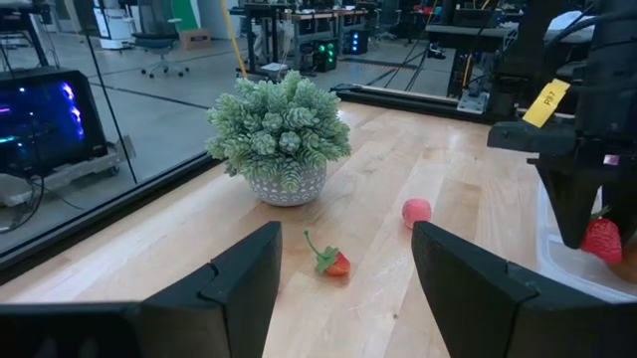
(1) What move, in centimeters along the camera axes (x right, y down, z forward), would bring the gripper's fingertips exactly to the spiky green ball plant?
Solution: (-4.5, -6.4, 19.3)
